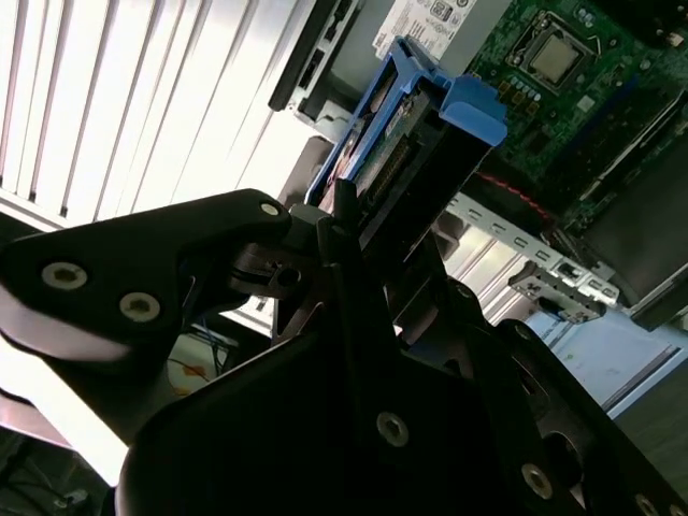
Q1. From this vantage point, how far off is the point at [112, 43]?
A) 426mm
B) 245mm
A1. A

Q2. Check whether the point at [46, 300] lies at a greater depth than the point at [205, 47].
A) Yes
B) No
A2. B

Q3. Could you check if the point at [270, 43] is closer to the camera than 900mm?
A) Yes
B) No
A3. A

Q4. Which is farther away in this picture, the point at [162, 253] or the point at [498, 18]?
A) the point at [162, 253]
B) the point at [498, 18]
A4. B

Q5. Camera distance of the point at [142, 134]?
A) 1264mm
B) 775mm
C) 475mm
D) 291mm
A5. C

